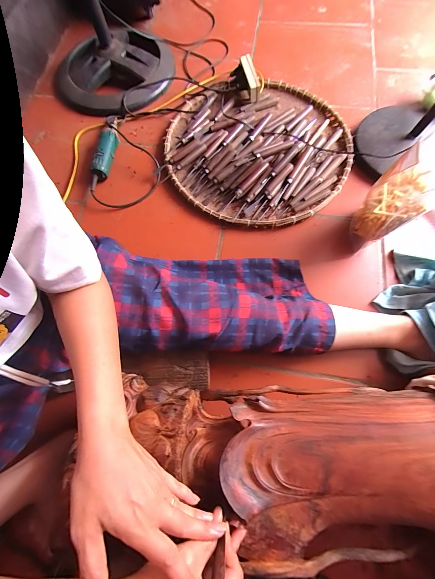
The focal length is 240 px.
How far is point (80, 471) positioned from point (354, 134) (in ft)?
3.120

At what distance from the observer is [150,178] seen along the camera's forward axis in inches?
27.95

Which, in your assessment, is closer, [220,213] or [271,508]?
[271,508]

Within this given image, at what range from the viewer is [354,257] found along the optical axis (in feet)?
2.011

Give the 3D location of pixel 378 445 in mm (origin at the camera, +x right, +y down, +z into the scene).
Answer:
(209, 203, 317)

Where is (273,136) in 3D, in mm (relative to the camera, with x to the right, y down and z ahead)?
(165, -449, 717)

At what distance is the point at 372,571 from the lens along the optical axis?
0.435m

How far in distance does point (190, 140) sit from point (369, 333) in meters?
0.697

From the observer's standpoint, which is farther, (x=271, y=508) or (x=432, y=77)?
(x=432, y=77)

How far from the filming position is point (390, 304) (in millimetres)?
562

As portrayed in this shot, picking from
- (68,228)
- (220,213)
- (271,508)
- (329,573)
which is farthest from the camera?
(220,213)

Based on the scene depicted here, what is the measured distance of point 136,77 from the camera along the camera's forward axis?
0.787m

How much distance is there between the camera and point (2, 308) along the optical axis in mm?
239

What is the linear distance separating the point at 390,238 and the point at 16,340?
801 mm

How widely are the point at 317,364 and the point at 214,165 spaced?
1.909 ft

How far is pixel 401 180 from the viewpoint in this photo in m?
0.512

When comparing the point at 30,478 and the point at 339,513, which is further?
the point at 30,478

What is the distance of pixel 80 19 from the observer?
774mm

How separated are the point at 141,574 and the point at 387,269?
69.3 cm

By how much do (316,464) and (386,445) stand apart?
0.093 metres

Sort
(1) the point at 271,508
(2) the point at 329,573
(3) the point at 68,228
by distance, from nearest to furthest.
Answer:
(3) the point at 68,228 → (1) the point at 271,508 → (2) the point at 329,573

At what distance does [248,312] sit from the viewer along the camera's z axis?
446 millimetres

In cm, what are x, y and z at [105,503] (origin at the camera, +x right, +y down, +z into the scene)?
(-9.9, 19.0, 21.6)
